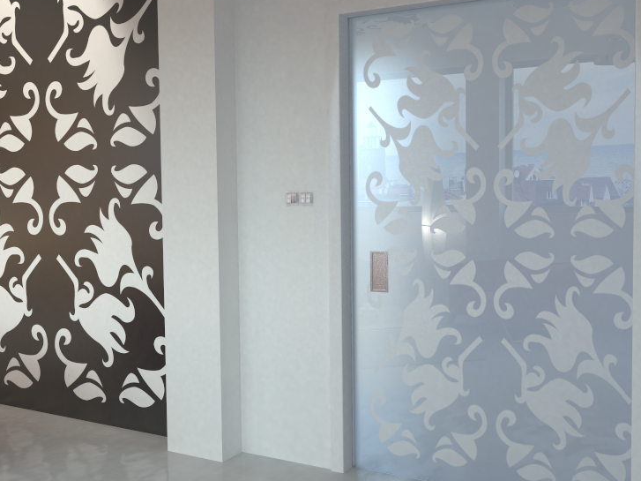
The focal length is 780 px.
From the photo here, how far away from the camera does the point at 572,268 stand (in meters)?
3.77

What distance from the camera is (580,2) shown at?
367 centimetres

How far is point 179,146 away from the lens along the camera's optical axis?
446cm

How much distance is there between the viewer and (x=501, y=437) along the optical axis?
13.1 ft

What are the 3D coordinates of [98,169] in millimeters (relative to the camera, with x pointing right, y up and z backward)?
(-1452, 461, -5037)

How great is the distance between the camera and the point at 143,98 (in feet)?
15.8

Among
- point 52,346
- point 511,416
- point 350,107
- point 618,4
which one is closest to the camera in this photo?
point 618,4

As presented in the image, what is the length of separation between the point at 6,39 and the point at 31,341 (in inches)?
83.9

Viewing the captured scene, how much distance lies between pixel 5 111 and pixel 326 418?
10.3ft

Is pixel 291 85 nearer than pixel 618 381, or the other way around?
pixel 618 381

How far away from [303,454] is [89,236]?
2007 mm

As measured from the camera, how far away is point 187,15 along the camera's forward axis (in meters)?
4.37

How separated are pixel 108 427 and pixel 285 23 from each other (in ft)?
9.26

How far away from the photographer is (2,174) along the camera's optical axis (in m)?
5.48

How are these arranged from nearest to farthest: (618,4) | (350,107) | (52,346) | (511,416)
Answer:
(618,4) < (511,416) < (350,107) < (52,346)

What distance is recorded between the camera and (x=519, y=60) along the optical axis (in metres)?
3.81

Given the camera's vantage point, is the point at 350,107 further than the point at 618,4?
Yes

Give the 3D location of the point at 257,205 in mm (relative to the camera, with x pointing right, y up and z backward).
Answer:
(-365, 203, -4473)

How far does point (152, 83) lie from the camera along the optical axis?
15.7 ft

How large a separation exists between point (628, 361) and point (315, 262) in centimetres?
163

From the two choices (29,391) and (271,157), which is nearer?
(271,157)

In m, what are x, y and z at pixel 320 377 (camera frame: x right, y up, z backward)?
(0.00, -0.76, -4.35)

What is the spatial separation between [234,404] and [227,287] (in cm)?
70
